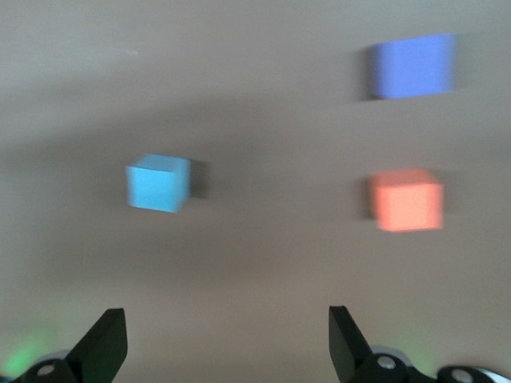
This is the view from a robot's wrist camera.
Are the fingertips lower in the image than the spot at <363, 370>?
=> no
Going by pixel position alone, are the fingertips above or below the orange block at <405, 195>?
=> below
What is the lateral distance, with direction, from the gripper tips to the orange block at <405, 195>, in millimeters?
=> right by 202mm
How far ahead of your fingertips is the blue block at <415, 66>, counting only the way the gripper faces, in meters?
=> 0.215m
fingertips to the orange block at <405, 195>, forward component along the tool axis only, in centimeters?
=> 25.8cm
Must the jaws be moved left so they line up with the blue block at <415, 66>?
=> no
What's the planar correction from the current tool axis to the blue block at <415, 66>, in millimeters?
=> right by 186mm, up by 163mm
